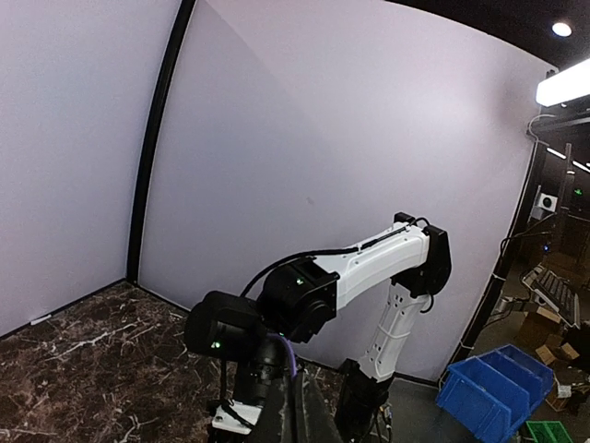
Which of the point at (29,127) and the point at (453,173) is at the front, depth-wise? the point at (29,127)
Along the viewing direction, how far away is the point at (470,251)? 684 millimetres
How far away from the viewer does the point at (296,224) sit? 796 millimetres
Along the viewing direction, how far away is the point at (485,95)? 607 millimetres
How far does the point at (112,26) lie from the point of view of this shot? 569 millimetres
